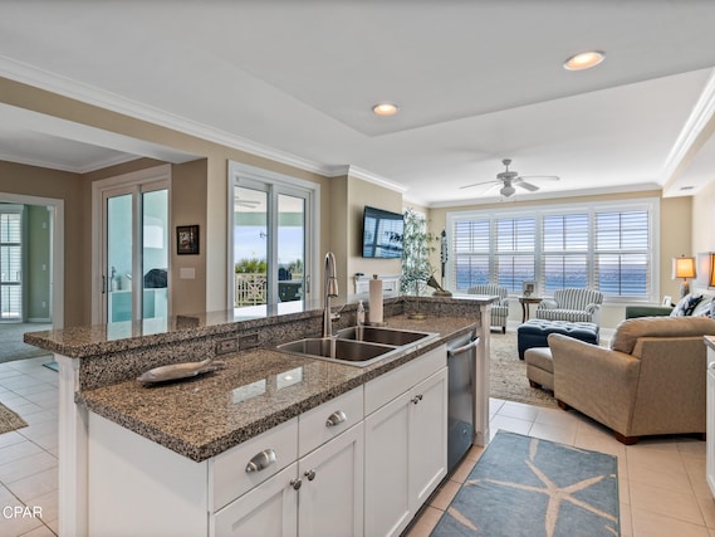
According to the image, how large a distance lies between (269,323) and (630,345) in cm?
251

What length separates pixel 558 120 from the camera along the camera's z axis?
145 inches

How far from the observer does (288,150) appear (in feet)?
15.4

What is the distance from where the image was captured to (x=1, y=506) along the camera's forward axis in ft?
6.91

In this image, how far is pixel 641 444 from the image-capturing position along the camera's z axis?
2.83 metres

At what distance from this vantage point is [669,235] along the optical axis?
21.8 feet

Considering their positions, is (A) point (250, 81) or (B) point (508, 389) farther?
(B) point (508, 389)

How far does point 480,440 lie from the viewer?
2769 mm

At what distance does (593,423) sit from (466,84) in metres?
2.71

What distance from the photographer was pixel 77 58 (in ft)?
8.39

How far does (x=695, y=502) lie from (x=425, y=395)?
158 cm

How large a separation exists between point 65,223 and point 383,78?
5211 millimetres

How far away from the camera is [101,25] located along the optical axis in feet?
7.20

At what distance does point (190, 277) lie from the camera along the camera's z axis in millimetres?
4244

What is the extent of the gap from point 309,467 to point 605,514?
5.67 ft

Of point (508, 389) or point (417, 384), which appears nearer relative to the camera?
point (417, 384)

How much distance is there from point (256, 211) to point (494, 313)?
4.46 m

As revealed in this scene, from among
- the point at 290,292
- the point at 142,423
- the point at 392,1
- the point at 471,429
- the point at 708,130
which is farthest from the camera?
the point at 290,292

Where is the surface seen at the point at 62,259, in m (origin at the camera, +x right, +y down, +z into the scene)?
(-3.93, -0.12, 5.36)

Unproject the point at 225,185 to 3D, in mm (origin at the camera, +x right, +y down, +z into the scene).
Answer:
(-1381, -867, 4231)

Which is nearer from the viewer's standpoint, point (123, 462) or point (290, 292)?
point (123, 462)

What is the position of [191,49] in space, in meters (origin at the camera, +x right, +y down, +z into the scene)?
(-1.01, -1.33, 2.47)

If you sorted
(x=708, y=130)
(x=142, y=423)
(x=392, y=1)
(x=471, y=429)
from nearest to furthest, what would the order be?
(x=142, y=423) → (x=392, y=1) → (x=471, y=429) → (x=708, y=130)
